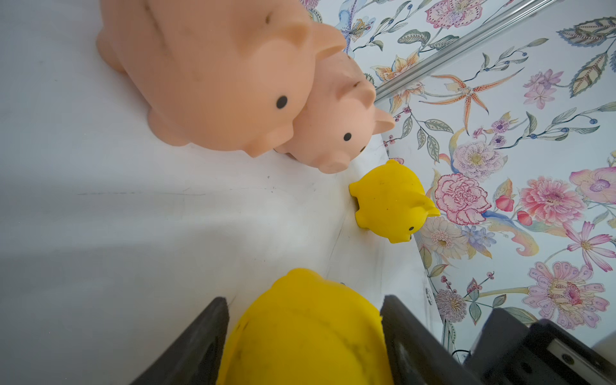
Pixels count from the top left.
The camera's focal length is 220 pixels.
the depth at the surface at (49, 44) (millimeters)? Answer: about 106mm
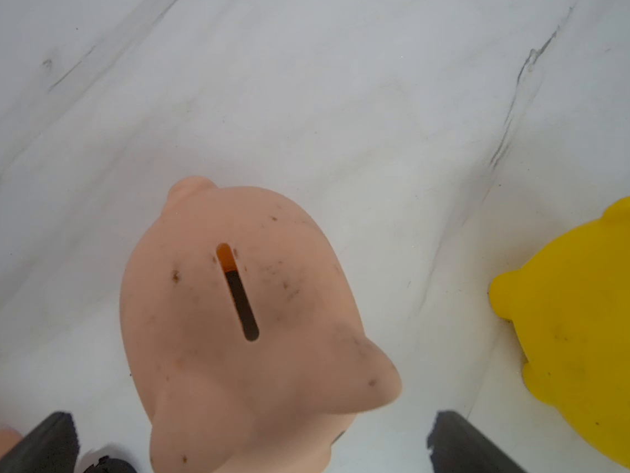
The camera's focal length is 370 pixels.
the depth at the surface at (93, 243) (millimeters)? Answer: about 203mm
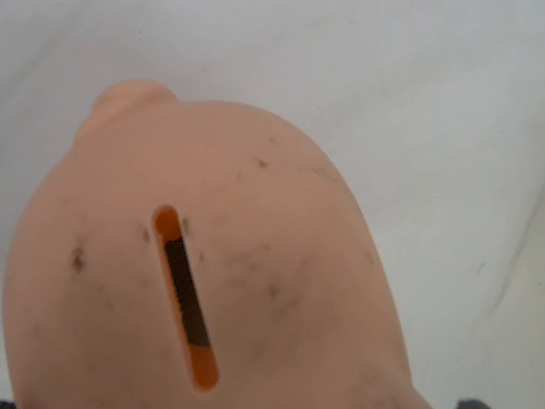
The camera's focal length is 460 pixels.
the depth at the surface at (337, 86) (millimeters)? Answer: about 192mm
